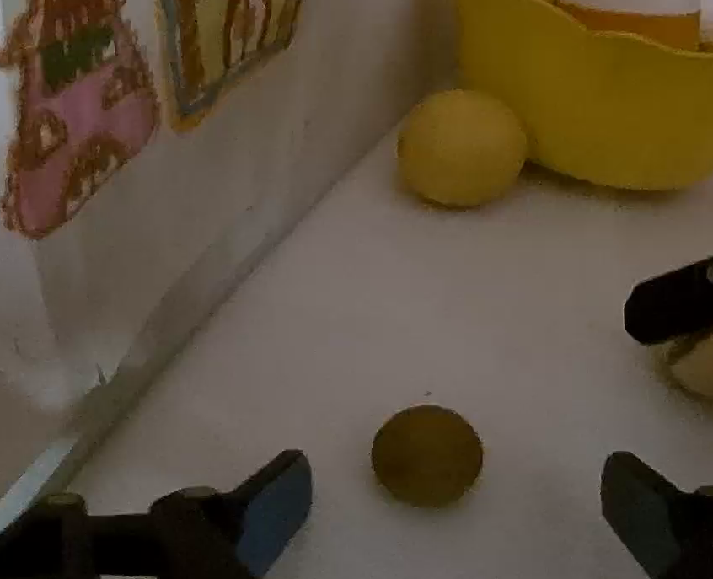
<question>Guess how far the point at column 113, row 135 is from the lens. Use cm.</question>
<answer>13.2 cm, roughly.</answer>
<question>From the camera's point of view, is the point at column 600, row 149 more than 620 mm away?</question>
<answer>Nope</answer>
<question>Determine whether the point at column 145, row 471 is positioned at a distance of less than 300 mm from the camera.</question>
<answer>Yep</answer>
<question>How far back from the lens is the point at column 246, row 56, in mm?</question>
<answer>Close to 178 mm.</answer>
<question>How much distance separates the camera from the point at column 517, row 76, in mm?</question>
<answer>About 280 mm from the camera.</answer>
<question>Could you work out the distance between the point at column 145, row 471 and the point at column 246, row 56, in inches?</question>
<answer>Best guess: 4.8 in.</answer>
